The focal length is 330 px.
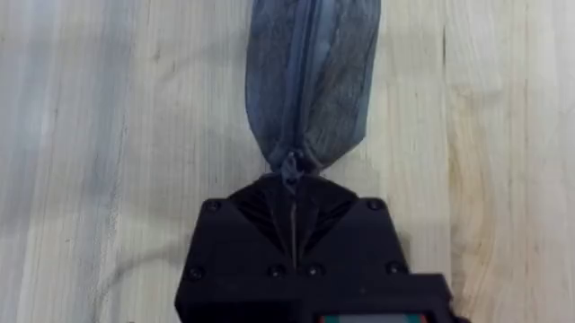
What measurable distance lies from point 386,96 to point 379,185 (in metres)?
0.066

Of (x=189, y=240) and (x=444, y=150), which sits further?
(x=444, y=150)

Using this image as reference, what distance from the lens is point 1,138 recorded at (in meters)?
0.216

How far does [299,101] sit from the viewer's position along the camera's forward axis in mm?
186

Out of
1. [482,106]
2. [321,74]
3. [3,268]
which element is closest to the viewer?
[321,74]

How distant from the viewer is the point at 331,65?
0.165 meters

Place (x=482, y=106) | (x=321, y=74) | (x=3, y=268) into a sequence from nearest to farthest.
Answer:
(x=321, y=74) < (x=3, y=268) < (x=482, y=106)

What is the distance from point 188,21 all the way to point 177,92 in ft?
0.173

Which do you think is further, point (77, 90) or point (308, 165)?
point (77, 90)

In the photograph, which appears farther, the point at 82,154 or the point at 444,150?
the point at 444,150

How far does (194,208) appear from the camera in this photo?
22.0 centimetres

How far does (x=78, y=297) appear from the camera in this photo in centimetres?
20.8

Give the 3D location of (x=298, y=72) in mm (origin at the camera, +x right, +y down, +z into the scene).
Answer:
(4, -46, 179)

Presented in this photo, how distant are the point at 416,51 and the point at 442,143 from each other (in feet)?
0.235

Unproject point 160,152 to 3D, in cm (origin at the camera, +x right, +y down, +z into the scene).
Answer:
(-8.9, -0.3, 22.3)

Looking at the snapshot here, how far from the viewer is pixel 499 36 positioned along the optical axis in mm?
254

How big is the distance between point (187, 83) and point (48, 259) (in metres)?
0.145

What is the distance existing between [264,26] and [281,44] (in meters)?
0.020

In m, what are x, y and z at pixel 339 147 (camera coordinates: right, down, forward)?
(0.031, -0.006, 0.214)

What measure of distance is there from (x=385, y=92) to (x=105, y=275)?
0.228 m

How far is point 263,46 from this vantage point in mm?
198

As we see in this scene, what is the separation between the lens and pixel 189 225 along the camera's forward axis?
219 millimetres

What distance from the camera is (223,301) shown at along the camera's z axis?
0.321ft
